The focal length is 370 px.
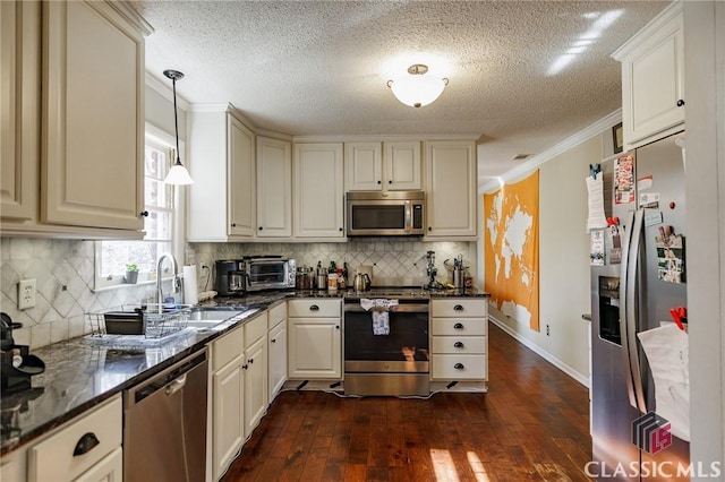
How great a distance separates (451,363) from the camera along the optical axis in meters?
3.22

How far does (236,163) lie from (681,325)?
291cm

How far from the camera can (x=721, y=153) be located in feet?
2.62

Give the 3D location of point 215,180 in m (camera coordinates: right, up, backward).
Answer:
(-1.14, 0.47, -2.84)

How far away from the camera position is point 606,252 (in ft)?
6.11

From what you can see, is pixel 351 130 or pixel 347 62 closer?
pixel 347 62

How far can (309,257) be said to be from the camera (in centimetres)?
386

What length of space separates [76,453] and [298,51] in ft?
6.46

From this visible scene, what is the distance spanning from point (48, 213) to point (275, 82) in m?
1.59

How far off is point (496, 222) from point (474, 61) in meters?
4.12

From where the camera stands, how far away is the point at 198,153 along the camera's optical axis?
2.84 m

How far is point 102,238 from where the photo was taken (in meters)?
1.54

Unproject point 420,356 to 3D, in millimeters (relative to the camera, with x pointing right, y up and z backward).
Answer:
(510, -1015, -3205)

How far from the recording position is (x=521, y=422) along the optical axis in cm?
271

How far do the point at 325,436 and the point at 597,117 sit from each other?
3289 millimetres

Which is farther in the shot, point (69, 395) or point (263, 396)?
point (263, 396)

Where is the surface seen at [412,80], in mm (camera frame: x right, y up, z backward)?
(293, 931, -2131)

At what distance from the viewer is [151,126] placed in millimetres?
2340

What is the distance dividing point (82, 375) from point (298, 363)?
2169 millimetres

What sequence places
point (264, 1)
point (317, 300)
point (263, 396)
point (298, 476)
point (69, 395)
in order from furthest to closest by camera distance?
point (317, 300)
point (263, 396)
point (298, 476)
point (264, 1)
point (69, 395)

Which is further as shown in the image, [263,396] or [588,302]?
[588,302]

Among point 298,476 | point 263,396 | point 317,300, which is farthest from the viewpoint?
point 317,300

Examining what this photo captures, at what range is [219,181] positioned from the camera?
9.33 ft
